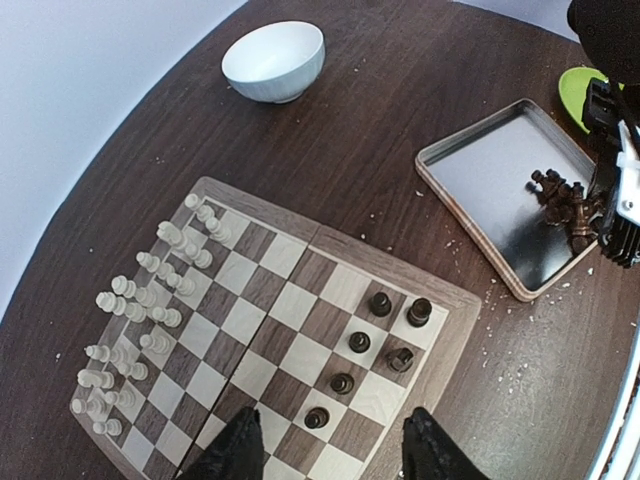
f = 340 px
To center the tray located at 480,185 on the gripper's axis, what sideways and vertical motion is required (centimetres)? 13.9 right; 2.2 up
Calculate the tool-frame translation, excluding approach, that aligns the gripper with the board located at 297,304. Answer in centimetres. 2.7 left; 5.6 down
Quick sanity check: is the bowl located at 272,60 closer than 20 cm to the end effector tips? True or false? false
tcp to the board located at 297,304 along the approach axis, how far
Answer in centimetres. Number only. 15.1
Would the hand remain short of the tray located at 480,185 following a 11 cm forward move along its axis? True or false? true
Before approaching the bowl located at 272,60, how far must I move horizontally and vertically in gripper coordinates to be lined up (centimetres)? 7.6 left; 14.9 up
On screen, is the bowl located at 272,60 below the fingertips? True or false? false
